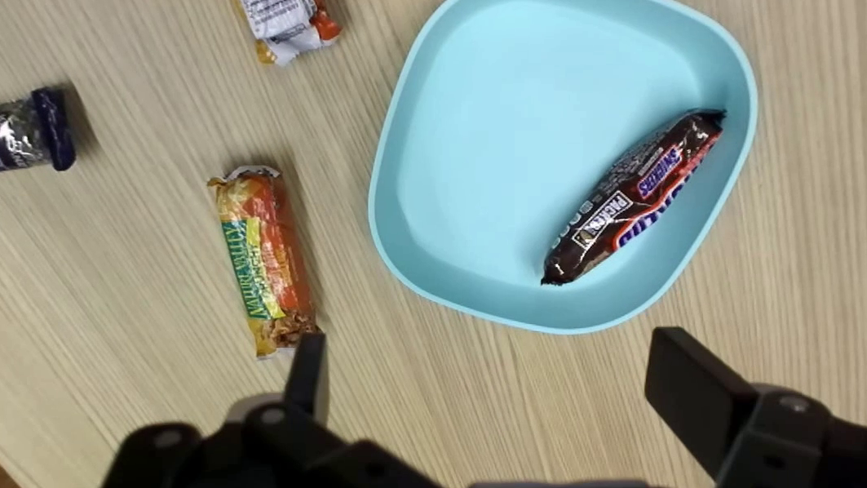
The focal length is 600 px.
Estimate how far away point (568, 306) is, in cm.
37.0
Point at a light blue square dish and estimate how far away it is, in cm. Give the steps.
Pixel: (543, 80)
Endpoints: (391, 103), (722, 203)
Apparent span = √((722 - 391)² + (203 - 103)²) = 346 px
True span ≈ 18.6 cm
Depth = focal length · true span / apparent span = 600 · 18.6 / 346 = 32.3 cm
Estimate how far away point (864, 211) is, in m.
0.350
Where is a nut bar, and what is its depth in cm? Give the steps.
Pixel: (637, 188)
Endpoints: (606, 175), (657, 219)
Apparent span = √((657 - 606)² + (219 - 175)²) = 67 px
True span ≈ 3.7 cm
Depth = focal length · true span / apparent span = 600 · 3.7 / 67 = 33.1 cm
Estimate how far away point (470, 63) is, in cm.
32.2
